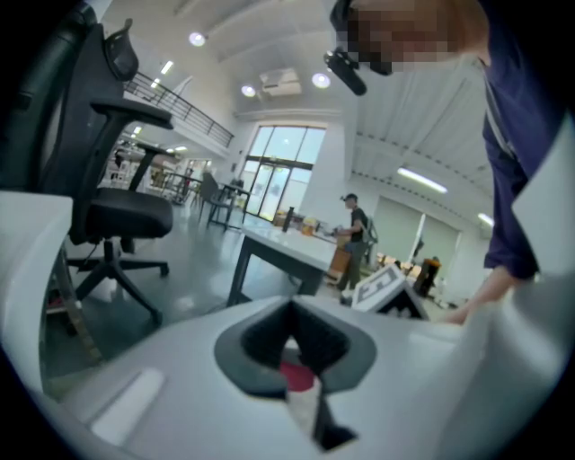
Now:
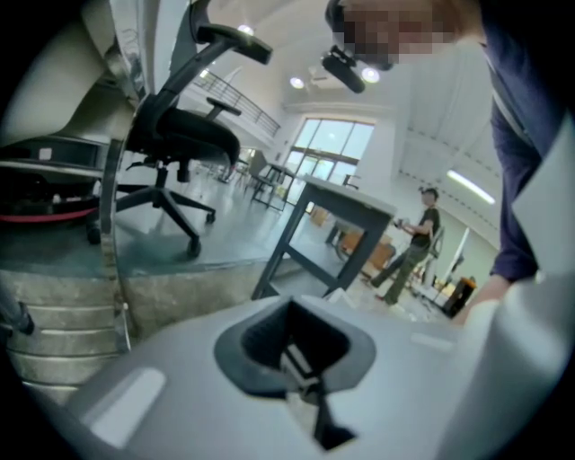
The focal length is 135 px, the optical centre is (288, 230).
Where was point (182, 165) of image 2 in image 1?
[123, 236]
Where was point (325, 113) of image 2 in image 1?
[278, 120]
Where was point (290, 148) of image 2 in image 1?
[245, 158]
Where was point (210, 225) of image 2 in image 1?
[166, 275]
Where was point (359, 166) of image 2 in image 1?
[314, 171]
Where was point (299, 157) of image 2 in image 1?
[255, 166]
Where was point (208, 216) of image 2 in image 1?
[162, 269]
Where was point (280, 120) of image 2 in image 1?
[233, 129]
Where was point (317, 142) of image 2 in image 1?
[272, 149]
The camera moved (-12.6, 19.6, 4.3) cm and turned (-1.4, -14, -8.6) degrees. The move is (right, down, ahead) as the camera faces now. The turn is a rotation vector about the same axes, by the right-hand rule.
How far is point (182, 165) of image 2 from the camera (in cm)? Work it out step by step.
In image 1: (123, 236)
Lens distortion: too large to triangulate
Depth ≈ 45.0 cm
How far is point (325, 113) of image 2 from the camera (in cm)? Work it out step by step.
In image 1: (278, 120)
Lens distortion: too large to triangulate
Depth ≈ 453.9 cm
